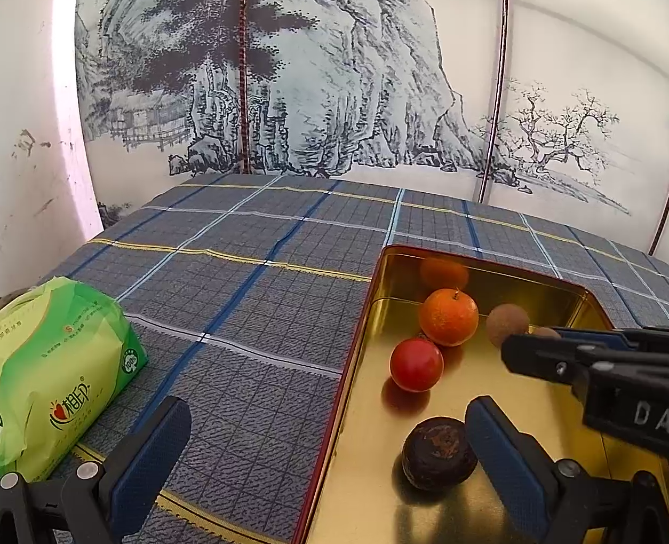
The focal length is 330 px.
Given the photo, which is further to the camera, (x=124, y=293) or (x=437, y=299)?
(x=124, y=293)

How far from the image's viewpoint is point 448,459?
4.74 inches

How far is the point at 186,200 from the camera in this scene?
0.45m

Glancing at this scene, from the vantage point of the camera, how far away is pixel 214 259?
303mm

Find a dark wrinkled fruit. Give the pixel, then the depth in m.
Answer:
(439, 454), 0.123 m

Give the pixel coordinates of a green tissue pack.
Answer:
(37, 384)

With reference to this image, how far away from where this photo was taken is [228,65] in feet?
1.77

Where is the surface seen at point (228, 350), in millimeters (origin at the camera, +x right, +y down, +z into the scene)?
(-69, 50, 201)

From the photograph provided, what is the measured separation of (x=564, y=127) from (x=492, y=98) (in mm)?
164

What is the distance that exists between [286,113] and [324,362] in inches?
21.46

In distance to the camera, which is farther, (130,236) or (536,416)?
(130,236)

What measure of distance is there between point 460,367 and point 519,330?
69 mm

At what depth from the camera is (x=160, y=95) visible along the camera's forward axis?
57.7 centimetres

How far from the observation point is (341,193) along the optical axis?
1.584ft

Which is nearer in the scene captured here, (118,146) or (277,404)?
(277,404)

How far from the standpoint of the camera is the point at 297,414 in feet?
0.55

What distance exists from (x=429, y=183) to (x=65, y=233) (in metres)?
0.97

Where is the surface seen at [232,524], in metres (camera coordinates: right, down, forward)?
(-0.045, 0.110, 0.108)

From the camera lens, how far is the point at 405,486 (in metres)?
0.13
